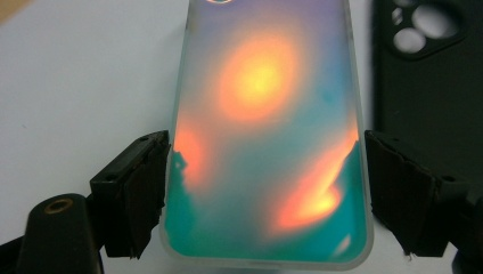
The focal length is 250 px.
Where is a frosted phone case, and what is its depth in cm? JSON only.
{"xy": [265, 209], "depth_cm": 9.1}
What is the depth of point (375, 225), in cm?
13.5
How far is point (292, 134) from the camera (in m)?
0.097
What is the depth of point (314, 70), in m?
0.107
